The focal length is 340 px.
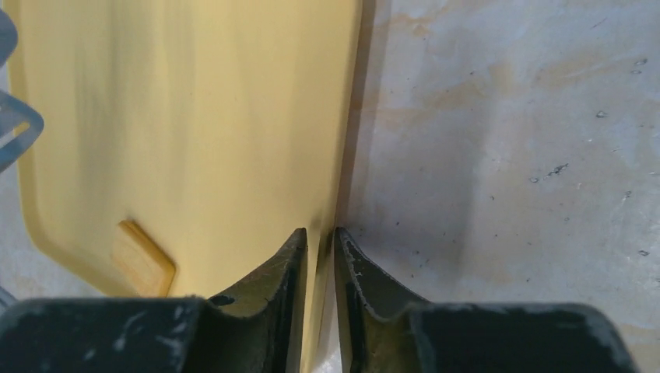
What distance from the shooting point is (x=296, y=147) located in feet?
0.504

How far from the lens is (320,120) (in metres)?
0.146

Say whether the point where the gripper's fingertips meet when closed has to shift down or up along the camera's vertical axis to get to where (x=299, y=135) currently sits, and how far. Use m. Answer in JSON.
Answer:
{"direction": "up", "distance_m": 0.044}

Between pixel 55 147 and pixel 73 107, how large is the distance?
47 millimetres

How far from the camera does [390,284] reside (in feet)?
0.285

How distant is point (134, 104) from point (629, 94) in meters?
0.241

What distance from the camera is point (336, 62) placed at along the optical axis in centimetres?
13.8

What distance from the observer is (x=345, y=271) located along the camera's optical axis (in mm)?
99

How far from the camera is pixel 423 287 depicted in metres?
0.136

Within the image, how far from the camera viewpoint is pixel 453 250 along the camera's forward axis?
12.8 cm

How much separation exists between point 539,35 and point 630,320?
94 mm

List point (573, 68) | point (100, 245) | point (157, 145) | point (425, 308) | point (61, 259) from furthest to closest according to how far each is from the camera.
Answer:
point (61, 259), point (100, 245), point (157, 145), point (573, 68), point (425, 308)

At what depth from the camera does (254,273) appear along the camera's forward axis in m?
0.095

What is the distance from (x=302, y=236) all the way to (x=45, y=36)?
10.85 inches

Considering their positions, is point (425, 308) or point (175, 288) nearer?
point (425, 308)

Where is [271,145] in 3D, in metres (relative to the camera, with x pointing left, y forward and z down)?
(0.028, 0.161, -0.021)

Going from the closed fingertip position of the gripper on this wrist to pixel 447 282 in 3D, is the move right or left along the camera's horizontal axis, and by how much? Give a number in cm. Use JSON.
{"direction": "right", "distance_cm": 5.0}

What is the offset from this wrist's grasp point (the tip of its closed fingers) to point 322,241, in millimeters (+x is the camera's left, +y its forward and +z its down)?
(-1, 3, 3)

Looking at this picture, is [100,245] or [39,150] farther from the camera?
[39,150]

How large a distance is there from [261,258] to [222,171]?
0.051 metres

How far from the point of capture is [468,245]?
12.5 centimetres

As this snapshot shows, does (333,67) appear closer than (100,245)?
Yes

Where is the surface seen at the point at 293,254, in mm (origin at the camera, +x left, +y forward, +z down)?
(12, 108, 21)

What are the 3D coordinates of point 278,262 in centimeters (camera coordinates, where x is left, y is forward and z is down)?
(1.6, 10.2, 2.2)

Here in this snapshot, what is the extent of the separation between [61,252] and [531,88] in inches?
14.07

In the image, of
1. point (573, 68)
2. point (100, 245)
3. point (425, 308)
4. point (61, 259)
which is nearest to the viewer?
point (425, 308)

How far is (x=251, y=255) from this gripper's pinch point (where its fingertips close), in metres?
0.050
